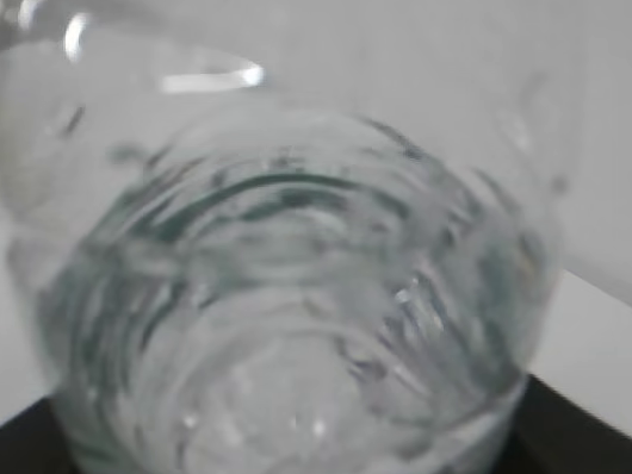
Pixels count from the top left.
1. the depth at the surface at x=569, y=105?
0.406 m.
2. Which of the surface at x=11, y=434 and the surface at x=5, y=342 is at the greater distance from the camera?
The surface at x=5, y=342.
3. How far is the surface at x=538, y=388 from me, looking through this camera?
0.086 m.
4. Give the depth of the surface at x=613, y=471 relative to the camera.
0.067 m.
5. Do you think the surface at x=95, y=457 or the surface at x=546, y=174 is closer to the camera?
The surface at x=95, y=457.
